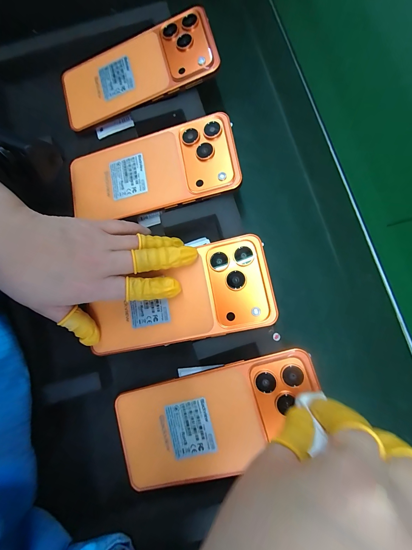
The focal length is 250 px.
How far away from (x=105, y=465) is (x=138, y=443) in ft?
0.123

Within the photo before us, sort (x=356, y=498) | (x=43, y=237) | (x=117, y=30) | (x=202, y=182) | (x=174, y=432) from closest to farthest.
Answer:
(x=356, y=498)
(x=43, y=237)
(x=174, y=432)
(x=202, y=182)
(x=117, y=30)

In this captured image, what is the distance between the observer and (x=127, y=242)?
20.2 cm

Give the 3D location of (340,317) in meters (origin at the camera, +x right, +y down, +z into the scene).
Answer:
(0.127, 0.040, 0.235)

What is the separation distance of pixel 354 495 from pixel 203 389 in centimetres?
12.8

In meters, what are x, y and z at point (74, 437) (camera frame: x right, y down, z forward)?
(-0.110, 0.136, 0.210)

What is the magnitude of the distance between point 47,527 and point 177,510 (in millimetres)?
90

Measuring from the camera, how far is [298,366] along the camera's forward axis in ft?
0.609

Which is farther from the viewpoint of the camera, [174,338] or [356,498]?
[174,338]

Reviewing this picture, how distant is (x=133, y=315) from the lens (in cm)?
21.7

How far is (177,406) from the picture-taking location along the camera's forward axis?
20.1 centimetres

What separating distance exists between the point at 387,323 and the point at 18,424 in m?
0.307

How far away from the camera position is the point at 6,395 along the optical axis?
0.568ft

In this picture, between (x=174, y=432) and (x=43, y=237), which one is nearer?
(x=43, y=237)

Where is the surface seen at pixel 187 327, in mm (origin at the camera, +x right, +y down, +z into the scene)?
(-15, 43, 206)

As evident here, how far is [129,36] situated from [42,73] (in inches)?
4.04

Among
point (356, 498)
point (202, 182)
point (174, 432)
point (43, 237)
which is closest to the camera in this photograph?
point (356, 498)

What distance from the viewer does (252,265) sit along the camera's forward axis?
7.98 inches

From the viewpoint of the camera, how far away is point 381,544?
0.078 meters

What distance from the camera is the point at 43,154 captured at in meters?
0.212

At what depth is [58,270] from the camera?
6.87 inches

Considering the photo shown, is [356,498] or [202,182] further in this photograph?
[202,182]

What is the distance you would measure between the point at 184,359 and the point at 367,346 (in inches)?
6.59
